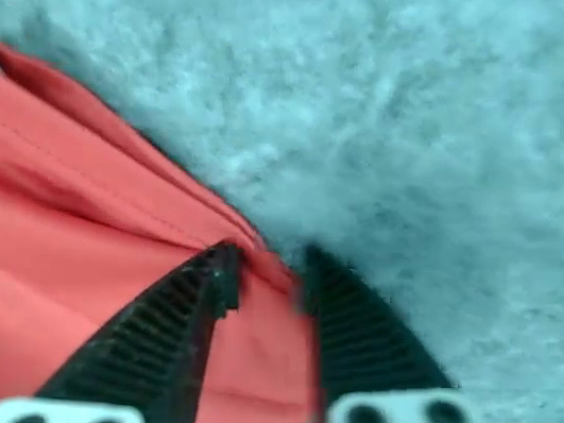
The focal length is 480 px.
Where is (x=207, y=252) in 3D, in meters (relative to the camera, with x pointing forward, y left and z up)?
(0.119, 0.018, -0.010)

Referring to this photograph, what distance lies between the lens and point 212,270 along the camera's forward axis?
0.114m

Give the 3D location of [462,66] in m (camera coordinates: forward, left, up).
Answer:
(0.089, -0.033, 0.027)

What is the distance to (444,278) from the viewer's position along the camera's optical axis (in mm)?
118

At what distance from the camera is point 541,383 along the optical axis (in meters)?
0.132

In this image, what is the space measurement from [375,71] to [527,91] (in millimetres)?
28

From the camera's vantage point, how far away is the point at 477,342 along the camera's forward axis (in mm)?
128

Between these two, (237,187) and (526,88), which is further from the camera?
(237,187)

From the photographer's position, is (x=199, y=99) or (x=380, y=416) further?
(x=199, y=99)

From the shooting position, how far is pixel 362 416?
7.9 centimetres

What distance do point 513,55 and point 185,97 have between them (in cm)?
6.4

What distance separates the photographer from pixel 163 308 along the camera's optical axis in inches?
4.02

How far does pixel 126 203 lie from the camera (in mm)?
117

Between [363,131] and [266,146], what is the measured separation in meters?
0.022

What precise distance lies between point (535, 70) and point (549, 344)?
7.2 cm

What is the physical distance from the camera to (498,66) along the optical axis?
0.088 meters

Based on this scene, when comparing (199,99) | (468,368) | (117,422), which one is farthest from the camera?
(468,368)

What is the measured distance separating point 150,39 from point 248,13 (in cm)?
2.2

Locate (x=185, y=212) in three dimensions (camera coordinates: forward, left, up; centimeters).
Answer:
(11.9, 2.4, 0.0)

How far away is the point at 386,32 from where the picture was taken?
88 mm

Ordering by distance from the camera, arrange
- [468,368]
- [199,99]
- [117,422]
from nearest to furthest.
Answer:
[117,422] → [199,99] → [468,368]

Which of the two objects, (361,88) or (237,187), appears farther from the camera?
(237,187)
